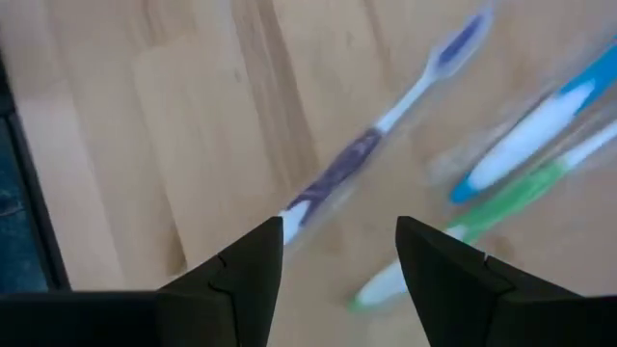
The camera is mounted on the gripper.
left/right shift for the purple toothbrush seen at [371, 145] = Right by 2.1 centimeters
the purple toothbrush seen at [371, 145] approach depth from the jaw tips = 5.7 centimeters
